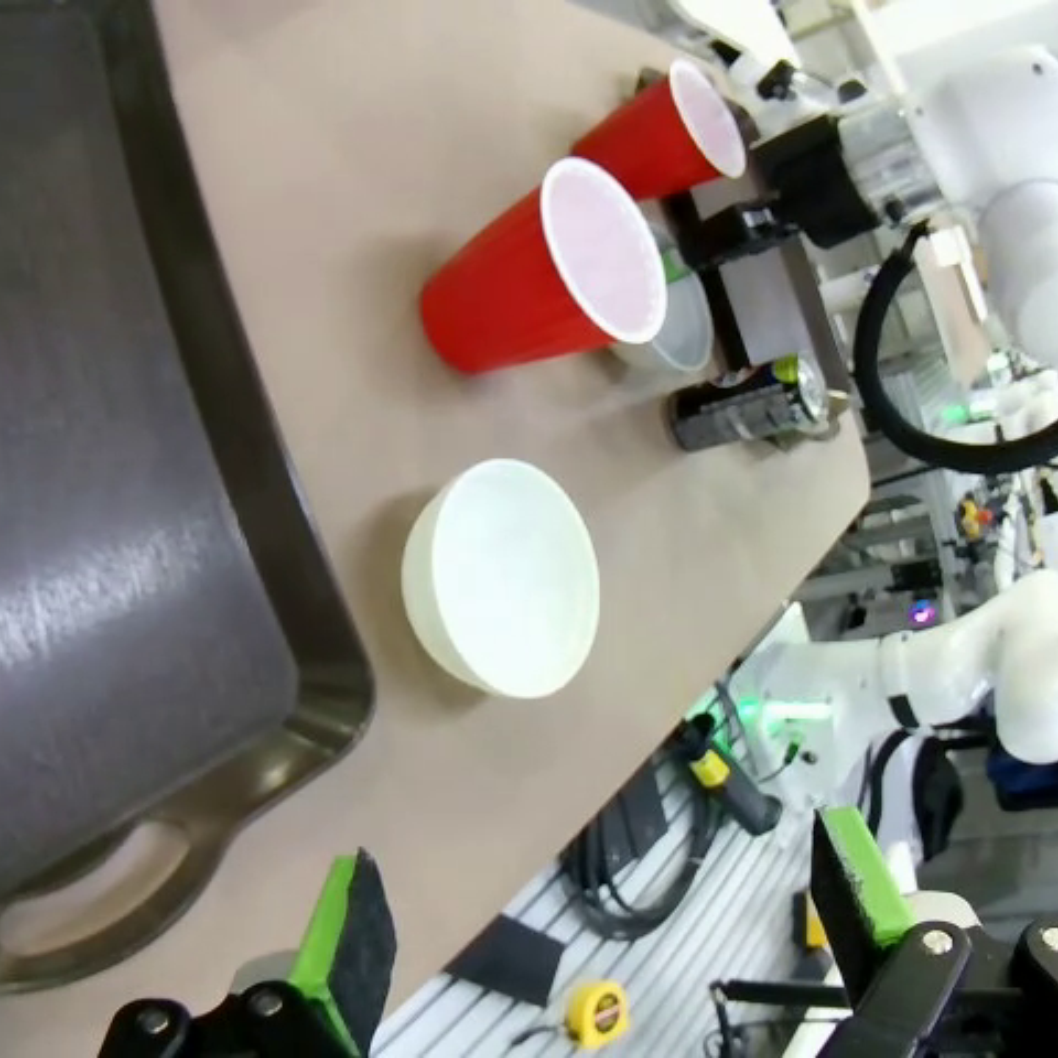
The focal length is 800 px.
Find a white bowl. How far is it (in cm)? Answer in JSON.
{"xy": [499, 560], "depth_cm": 37.2}
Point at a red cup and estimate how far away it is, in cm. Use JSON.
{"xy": [560, 274], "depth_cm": 34.0}
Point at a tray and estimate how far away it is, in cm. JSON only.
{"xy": [111, 640], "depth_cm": 25.7}
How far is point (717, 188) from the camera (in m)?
0.741
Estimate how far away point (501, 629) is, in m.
0.358
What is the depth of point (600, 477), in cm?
51.6
